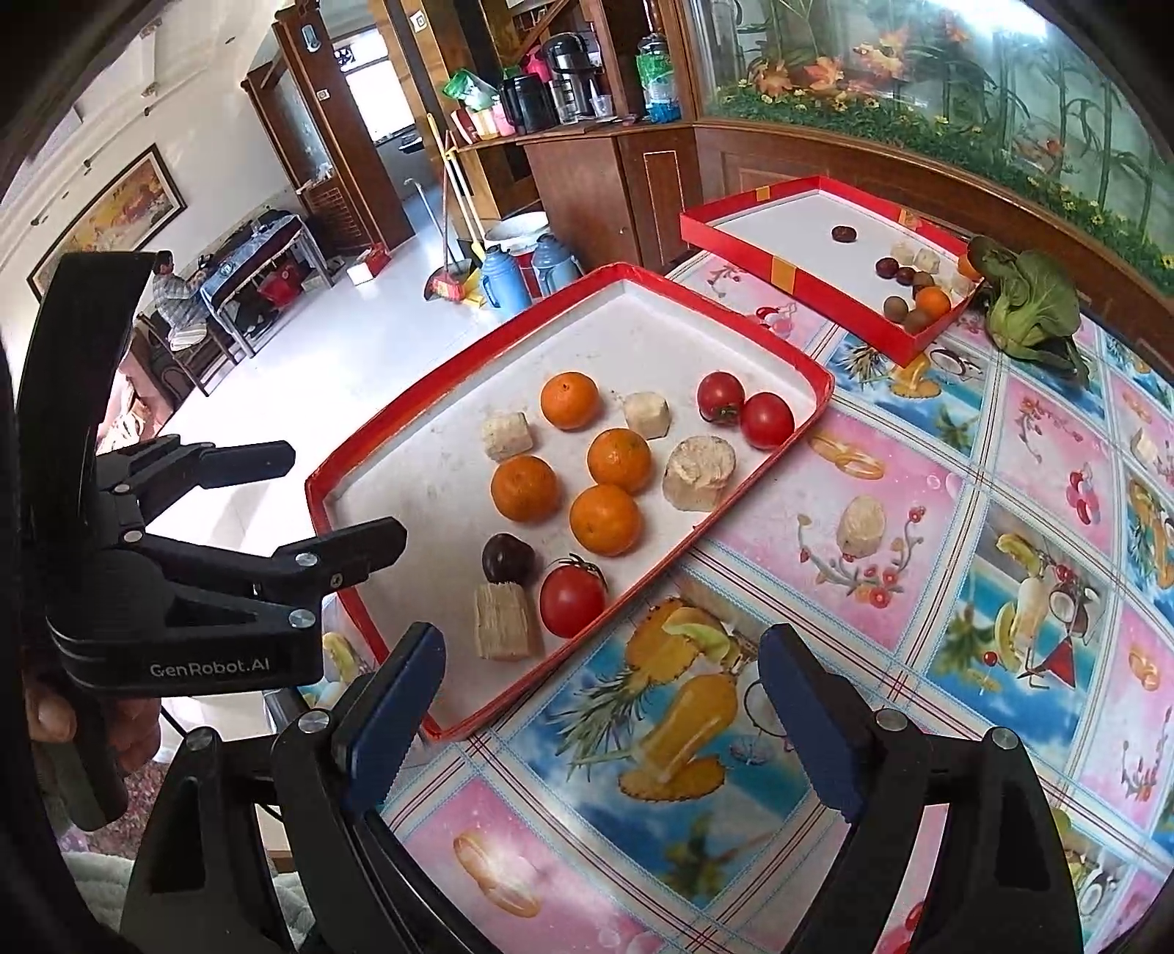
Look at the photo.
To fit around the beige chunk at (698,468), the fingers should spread three centimetres.
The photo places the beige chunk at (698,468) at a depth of twenty-three centimetres.
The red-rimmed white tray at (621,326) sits thirty-three centimetres from the camera.
